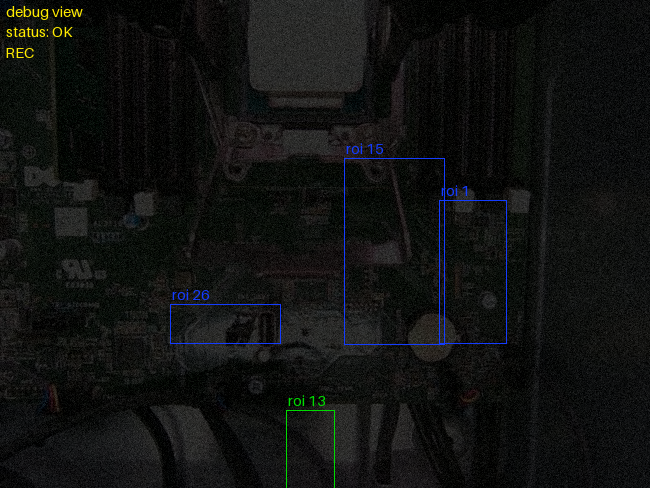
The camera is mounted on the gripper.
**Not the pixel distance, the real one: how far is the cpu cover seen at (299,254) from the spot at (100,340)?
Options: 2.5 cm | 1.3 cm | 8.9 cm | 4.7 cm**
8.9 cm

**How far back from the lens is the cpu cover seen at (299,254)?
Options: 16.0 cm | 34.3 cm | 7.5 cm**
16.0 cm

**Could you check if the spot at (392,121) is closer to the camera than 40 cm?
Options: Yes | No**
Yes

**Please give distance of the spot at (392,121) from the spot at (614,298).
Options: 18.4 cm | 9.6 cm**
9.6 cm

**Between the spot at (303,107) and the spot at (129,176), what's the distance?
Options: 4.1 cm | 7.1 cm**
7.1 cm

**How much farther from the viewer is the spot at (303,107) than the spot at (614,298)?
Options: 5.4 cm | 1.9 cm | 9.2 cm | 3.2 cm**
3.2 cm

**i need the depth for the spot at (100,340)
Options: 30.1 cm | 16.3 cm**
16.3 cm

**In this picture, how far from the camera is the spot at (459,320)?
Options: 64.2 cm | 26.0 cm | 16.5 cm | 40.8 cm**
16.5 cm

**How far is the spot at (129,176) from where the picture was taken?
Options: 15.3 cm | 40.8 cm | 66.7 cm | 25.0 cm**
15.3 cm

